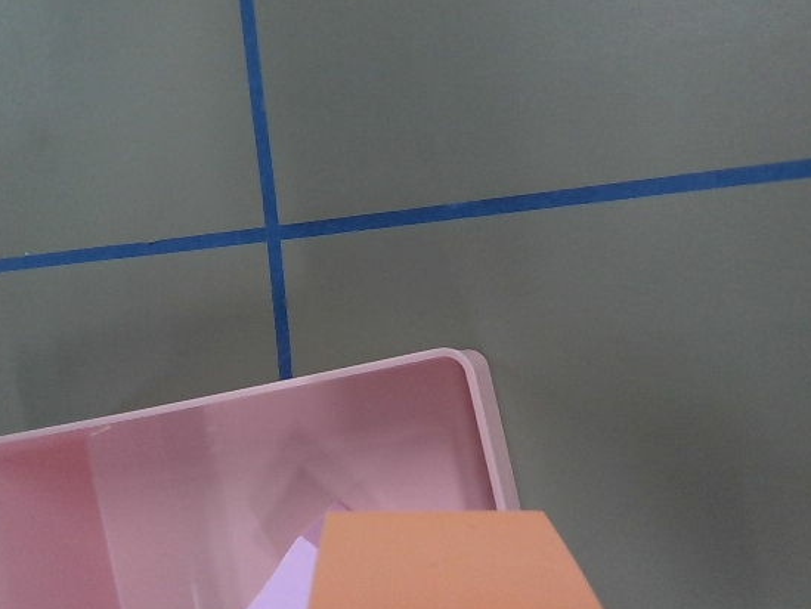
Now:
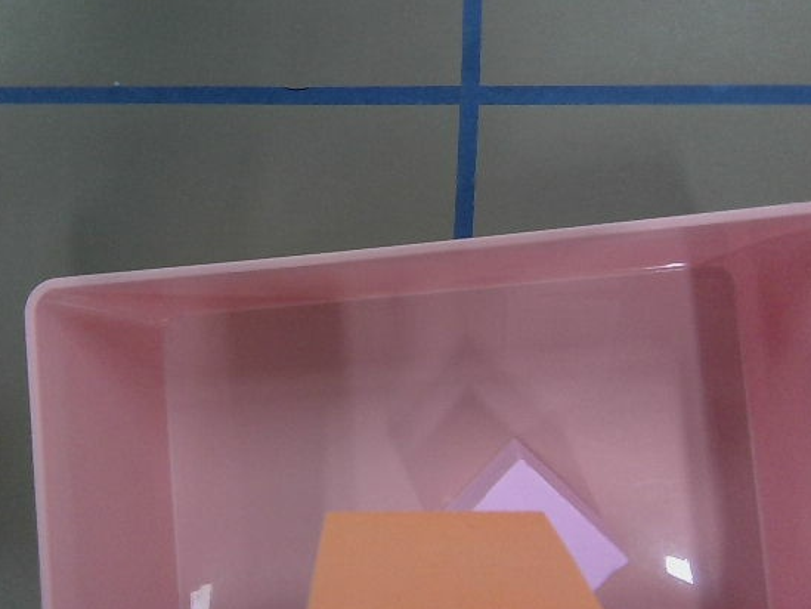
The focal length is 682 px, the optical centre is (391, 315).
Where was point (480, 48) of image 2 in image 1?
[275, 194]
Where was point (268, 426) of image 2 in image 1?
[166, 504]
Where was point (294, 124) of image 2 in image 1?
[152, 272]
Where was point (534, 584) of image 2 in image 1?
moved
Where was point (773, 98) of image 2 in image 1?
[500, 208]
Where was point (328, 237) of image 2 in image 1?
[188, 356]
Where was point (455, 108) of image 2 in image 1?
[264, 245]
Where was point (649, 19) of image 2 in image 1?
[396, 155]
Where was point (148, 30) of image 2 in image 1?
[41, 210]
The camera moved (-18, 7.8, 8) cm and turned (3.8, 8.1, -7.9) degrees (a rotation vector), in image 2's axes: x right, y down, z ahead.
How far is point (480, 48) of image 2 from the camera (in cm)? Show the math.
In image 1: (275, 194)
Lens distortion: small
Corrected for the turn = (275, 194) rotated by (-3.8, -8.1, 7.9) degrees = (190, 215)
Disparity in x = 190 − 480 = -290 px
Pixels from centre = 190 − 391 = -201 px
Depth = (focal length × move right − pixels from centre × move ahead) ÷ disparity = (682 × (-18) − (-201) × 8) ÷ (-290) = (-12276 − (-1608)) ÷ (-290) = -10668 ÷ (-290) = 36.8 cm
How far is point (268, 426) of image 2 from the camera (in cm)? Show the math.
In image 1: (166, 504)
Lens distortion: small
Corrected for the turn = (166, 504) rotated by (-3.8, -8.1, 7.9) degrees = (17, 525)
Disparity in x = 17 − 268 = -251 px
Pixels from centre = 17 − 391 = -374 px
Depth = (focal length × move right − pixels from centre × move ahead) ÷ disparity = (682 × (-18) − (-374) × 8) ÷ (-251) = (-12276 − (-2992)) ÷ (-251) = -9284 ÷ (-251) = 37.0 cm
